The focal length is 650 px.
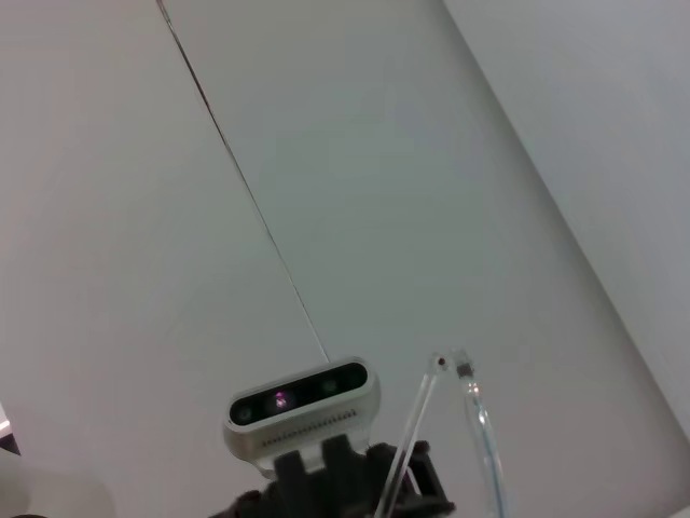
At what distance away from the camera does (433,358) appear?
826 mm

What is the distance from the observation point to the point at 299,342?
83.0 cm

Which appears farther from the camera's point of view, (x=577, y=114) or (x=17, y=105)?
(x=17, y=105)

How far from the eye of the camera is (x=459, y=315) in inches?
33.57

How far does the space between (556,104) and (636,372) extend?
14.39 inches

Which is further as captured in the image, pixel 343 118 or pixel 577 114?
pixel 343 118

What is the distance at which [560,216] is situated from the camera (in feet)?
2.929

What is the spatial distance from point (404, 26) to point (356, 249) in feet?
1.093

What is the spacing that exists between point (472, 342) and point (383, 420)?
0.153 metres

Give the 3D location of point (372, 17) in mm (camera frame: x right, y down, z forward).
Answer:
(29, -345, 931)

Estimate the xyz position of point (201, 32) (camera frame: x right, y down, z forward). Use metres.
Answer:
(-0.208, -0.314, 0.906)

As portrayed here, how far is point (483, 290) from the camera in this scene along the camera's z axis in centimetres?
86.2

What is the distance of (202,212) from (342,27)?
0.328 meters

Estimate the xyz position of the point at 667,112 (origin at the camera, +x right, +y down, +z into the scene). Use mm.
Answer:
(294, -138, 615)

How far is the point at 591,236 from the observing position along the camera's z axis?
0.838 metres

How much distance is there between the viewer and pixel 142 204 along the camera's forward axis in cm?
85.3

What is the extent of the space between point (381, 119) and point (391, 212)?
0.437ft

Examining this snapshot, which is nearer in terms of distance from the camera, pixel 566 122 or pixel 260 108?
pixel 566 122

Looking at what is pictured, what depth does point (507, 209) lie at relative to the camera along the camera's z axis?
888mm

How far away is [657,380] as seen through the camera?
84.3cm

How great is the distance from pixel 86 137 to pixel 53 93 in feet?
0.251
